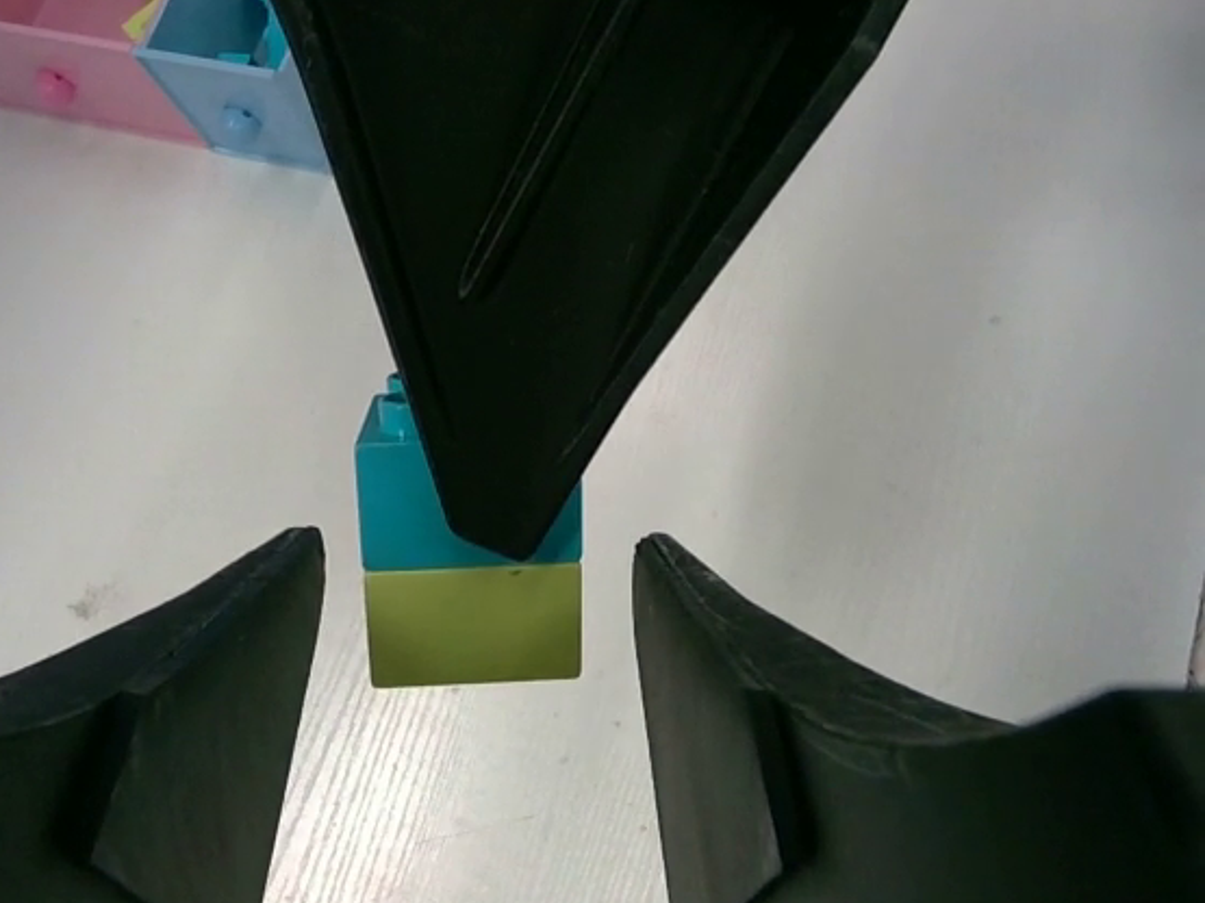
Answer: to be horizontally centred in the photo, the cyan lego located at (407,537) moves right.
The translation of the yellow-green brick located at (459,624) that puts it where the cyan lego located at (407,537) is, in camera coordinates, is 7 mm left, 13 mm up and 4 mm back.
